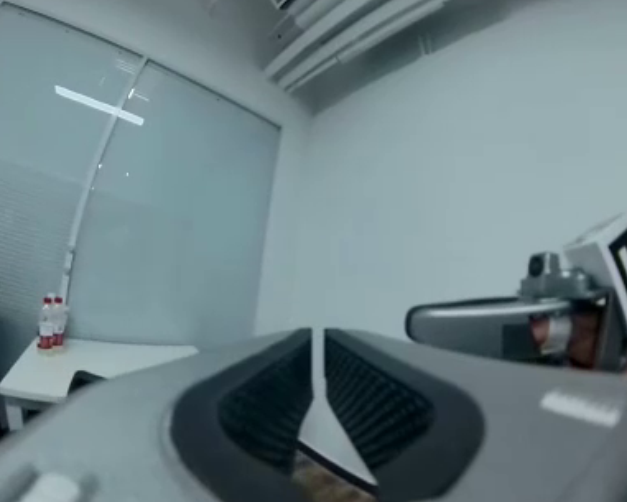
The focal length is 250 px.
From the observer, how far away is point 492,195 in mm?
889

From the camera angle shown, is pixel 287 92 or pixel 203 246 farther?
pixel 287 92

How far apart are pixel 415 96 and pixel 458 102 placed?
0.893 ft

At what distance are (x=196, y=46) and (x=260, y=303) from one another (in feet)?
5.670

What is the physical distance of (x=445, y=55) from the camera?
106.8 cm

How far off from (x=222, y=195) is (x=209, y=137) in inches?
14.32

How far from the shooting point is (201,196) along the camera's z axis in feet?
4.230

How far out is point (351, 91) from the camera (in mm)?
1554

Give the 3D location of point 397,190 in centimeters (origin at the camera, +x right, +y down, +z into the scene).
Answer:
(43.6, -30.6, 121.6)

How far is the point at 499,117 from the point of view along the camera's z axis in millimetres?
872

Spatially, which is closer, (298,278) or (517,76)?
(517,76)

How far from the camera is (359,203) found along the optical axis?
137.1 cm

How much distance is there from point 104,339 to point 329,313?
115.4 cm

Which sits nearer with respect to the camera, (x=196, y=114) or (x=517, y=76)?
(x=517, y=76)

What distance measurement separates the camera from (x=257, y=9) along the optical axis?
1430 millimetres

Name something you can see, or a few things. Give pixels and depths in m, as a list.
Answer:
- white table (94, 367): 0.689 m

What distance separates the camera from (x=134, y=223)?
1.054 m

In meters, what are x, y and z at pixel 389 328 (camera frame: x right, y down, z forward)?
(0.350, 0.365, 1.134)
